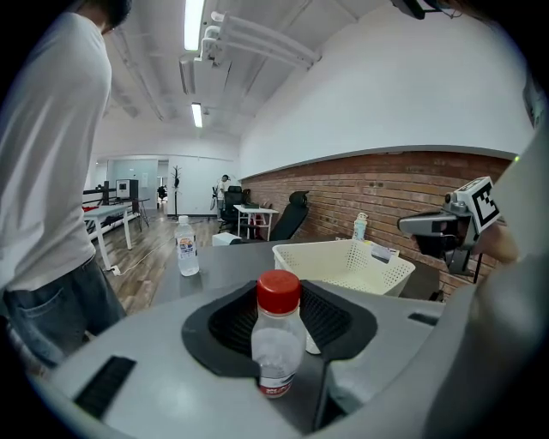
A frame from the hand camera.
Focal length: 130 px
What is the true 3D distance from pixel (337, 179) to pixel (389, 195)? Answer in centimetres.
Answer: 49.0 centimetres
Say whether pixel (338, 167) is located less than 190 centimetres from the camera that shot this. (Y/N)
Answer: Y
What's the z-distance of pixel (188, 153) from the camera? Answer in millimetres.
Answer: 3680 millimetres
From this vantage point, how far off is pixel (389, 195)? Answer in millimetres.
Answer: 726 millimetres
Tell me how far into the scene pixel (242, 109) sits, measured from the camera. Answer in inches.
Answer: 107.0 inches
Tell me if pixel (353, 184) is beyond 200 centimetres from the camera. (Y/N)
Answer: N
